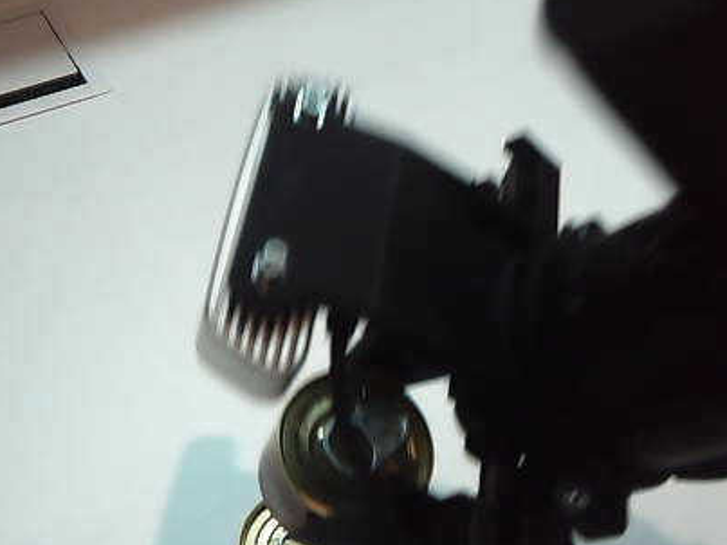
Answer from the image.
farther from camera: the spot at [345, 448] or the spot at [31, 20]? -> The spot at [31, 20]
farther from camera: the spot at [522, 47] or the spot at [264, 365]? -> The spot at [522, 47]
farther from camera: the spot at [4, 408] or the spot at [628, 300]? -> The spot at [4, 408]
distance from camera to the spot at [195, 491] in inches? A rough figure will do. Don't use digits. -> Fifteen inches
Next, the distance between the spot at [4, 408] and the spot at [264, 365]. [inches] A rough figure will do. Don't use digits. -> Eleven inches
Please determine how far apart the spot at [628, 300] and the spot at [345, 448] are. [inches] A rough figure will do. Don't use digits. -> Four inches
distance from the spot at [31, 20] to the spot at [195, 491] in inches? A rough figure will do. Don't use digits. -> Sixteen inches
